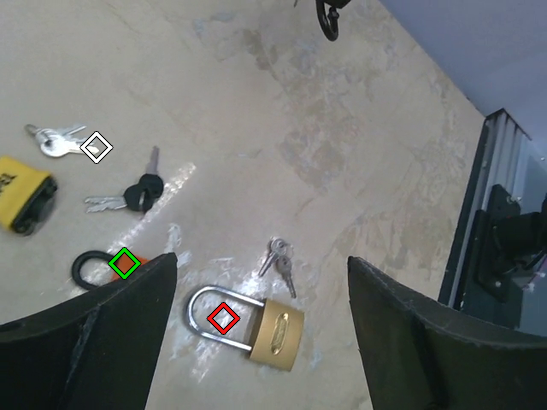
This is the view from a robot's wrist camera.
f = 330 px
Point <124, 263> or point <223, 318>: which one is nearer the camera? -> Point <124, 263>
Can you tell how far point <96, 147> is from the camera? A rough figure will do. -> 293 millimeters
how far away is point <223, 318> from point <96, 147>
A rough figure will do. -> 191 millimeters
